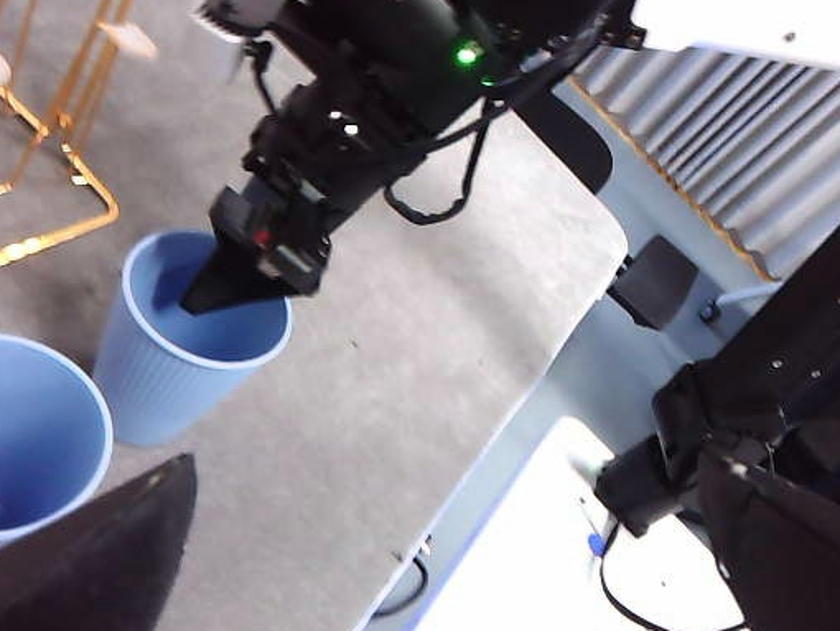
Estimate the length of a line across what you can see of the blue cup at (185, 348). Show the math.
True span ≈ 7.8 cm
Edges: (122, 271), (224, 396)
Span in pixels = √((224 − 122)² + (396 − 271)²) = 161 px
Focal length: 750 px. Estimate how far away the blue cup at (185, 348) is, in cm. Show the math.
Depth = focal length × true span ÷ span in pixels = 750 × 7.8 ÷ 161 = 36.3 cm
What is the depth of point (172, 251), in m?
0.383
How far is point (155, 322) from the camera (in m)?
0.408
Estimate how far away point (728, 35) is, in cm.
30.2
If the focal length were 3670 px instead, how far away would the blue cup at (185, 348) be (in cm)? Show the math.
Depth = focal length × true span ÷ span in pixels = 3670 × 7.8 ÷ 161 = 177.8 cm
